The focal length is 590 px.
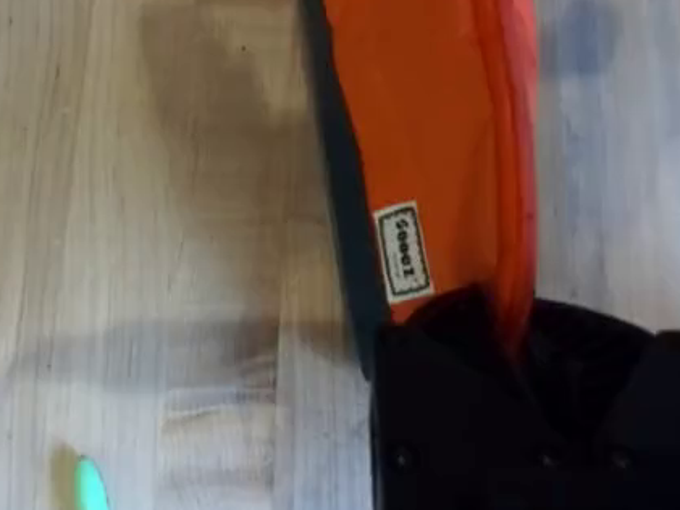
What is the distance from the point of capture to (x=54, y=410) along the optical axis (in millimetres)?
244

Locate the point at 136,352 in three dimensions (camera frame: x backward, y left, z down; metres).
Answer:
(-0.252, 0.086, 0.041)

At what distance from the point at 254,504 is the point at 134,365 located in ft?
0.252

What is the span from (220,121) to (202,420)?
0.135 metres

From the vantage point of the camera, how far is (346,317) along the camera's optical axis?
0.871 feet

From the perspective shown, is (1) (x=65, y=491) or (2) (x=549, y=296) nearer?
(1) (x=65, y=491)

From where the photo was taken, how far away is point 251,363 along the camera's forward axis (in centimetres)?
25.7

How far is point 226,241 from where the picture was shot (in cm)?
26.7

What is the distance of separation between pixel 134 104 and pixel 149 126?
13 mm

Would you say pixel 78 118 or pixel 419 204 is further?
pixel 78 118

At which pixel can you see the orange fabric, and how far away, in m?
(438, 126), 0.195 m

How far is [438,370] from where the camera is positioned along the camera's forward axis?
14.9cm

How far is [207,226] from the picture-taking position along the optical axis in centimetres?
26.7

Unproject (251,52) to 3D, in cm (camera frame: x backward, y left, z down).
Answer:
(-28.7, 4.3, -9.8)

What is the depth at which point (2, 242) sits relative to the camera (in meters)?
0.255

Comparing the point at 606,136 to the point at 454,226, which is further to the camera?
the point at 606,136

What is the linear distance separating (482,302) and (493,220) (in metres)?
0.026

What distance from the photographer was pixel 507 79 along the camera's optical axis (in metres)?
0.179
